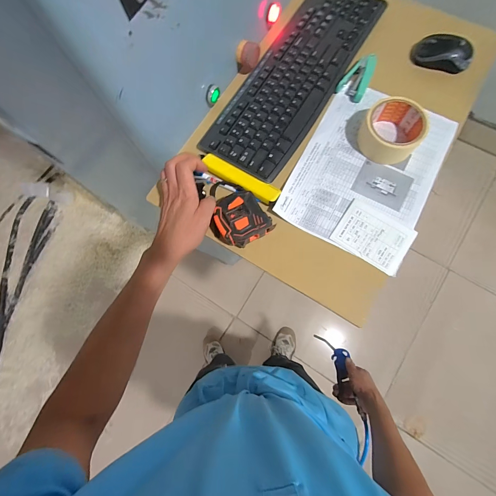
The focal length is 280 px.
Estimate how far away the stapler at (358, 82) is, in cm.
48.8
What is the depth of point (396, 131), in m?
0.42
